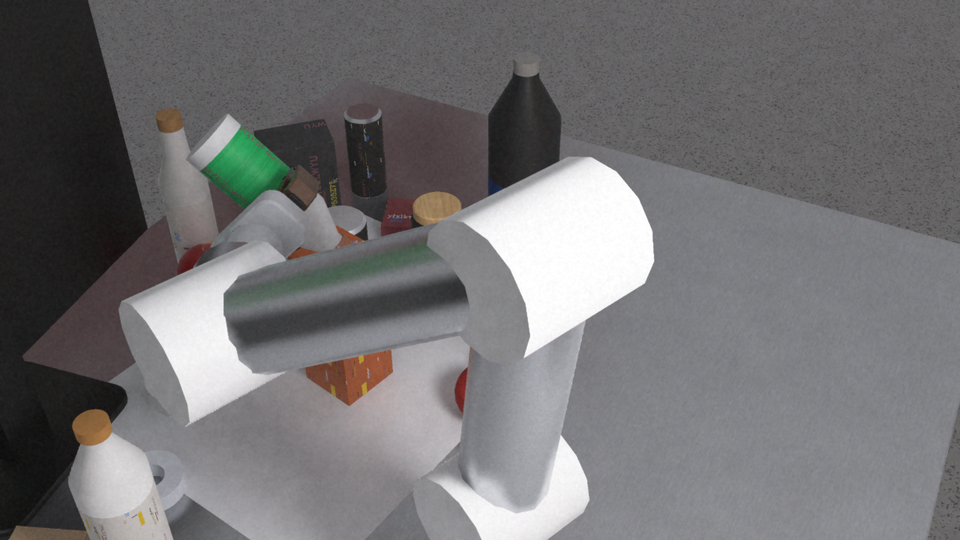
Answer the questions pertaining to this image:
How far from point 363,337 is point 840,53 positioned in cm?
321.9

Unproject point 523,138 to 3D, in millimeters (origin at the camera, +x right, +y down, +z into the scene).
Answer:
(50, -154, 1183)

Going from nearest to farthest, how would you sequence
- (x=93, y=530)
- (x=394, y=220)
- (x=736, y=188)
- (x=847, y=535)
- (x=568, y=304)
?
1. (x=568, y=304)
2. (x=93, y=530)
3. (x=847, y=535)
4. (x=394, y=220)
5. (x=736, y=188)

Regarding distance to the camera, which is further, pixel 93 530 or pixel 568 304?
pixel 93 530

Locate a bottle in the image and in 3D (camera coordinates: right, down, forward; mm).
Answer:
(183, 187), at (-370, -102, 1263)

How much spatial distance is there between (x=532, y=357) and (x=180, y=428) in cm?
61.3

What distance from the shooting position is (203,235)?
1.315 metres

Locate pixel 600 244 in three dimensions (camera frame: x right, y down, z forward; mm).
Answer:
(74, -15, 624)

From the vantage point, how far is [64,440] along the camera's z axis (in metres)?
1.116

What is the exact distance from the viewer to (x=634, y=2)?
3.831m

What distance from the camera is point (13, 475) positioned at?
107.8 centimetres

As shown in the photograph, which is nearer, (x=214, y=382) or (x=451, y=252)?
(x=451, y=252)

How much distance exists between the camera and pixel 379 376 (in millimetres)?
1191

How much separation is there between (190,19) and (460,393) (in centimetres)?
300.6

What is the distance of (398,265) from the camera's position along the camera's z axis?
2.158 ft

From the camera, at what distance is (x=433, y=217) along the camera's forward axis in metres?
1.258

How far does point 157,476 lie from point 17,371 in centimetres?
18.2

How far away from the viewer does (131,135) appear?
3106mm
